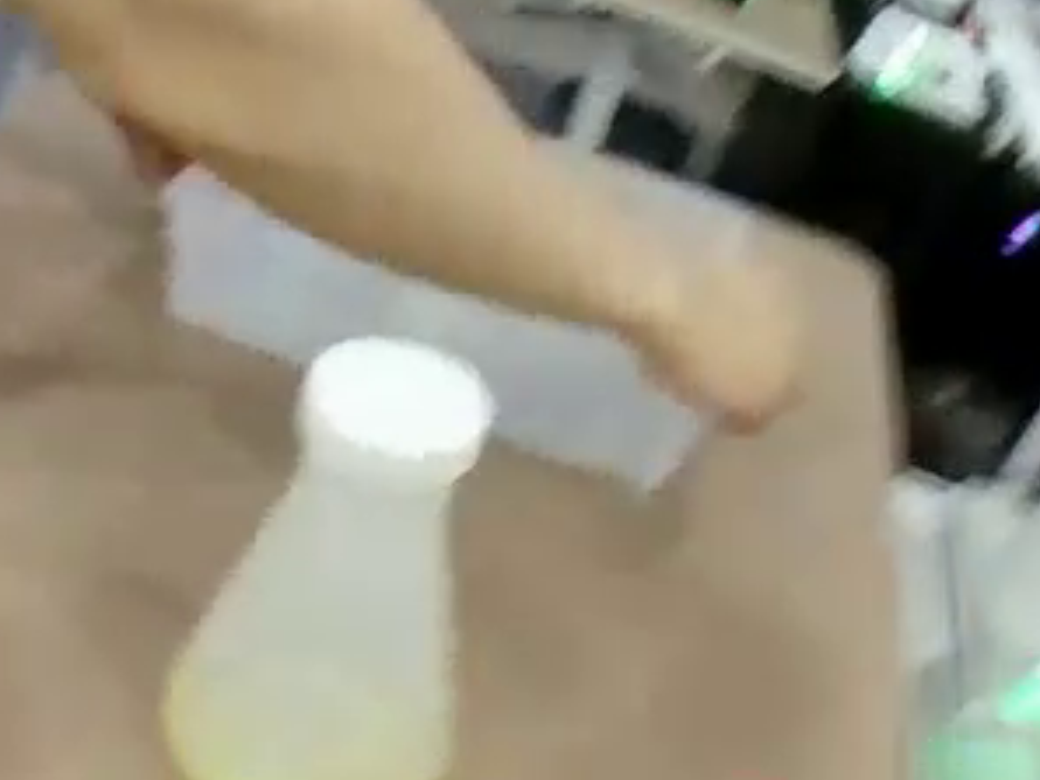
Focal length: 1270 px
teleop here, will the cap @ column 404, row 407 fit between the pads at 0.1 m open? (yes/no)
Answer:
Yes.
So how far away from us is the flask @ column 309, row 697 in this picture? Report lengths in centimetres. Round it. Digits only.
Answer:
39
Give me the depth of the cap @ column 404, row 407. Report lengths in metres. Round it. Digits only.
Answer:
0.35
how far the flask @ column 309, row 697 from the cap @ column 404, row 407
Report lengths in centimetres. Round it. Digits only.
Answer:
10
